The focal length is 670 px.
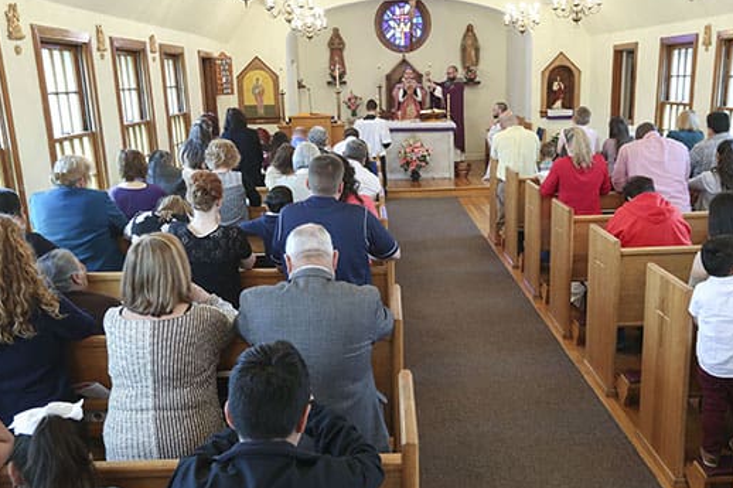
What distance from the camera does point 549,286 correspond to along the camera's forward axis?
4.96 metres

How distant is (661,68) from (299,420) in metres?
8.71

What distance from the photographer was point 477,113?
529 inches

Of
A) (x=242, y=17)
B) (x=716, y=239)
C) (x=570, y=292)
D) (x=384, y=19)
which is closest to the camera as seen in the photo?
(x=716, y=239)

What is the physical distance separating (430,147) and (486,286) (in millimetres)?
5127

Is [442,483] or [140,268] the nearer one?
[140,268]

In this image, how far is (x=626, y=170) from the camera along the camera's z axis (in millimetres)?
4943

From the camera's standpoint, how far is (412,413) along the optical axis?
66.1 inches

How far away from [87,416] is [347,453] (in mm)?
1504

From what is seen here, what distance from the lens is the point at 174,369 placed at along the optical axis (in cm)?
194

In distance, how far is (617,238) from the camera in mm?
3683

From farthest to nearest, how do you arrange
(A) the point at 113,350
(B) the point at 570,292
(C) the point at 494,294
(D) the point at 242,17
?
1. (D) the point at 242,17
2. (C) the point at 494,294
3. (B) the point at 570,292
4. (A) the point at 113,350

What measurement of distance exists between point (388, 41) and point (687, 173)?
9.31m

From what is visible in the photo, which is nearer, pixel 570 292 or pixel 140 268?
pixel 140 268

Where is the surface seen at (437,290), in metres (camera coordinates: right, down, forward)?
(0.60, 0.39, 5.56)

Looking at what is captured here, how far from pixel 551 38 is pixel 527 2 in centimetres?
77

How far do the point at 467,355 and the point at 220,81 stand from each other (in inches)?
291

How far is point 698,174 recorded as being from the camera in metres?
5.31

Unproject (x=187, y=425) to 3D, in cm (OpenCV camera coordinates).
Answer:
(-51, 52, 196)

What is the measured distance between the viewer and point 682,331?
2690 millimetres

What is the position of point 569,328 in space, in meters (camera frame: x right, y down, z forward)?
(1.39, 0.58, 4.50)

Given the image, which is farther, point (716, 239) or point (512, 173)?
point (512, 173)

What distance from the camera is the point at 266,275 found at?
3066 millimetres
